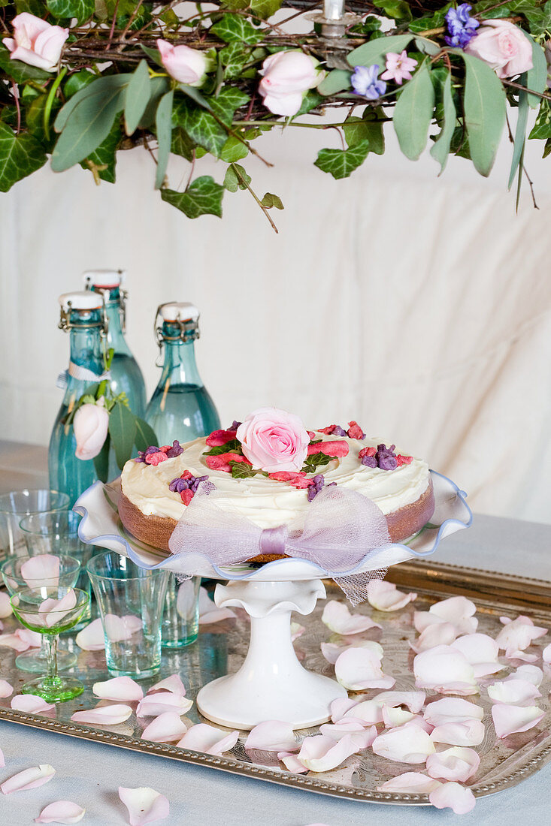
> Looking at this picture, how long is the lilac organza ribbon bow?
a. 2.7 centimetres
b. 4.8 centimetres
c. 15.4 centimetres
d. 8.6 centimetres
c. 15.4 centimetres
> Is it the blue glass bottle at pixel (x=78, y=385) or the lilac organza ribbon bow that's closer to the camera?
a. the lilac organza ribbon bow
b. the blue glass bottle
a. the lilac organza ribbon bow
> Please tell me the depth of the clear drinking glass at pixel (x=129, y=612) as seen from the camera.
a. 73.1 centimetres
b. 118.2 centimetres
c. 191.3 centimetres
b. 118.2 centimetres
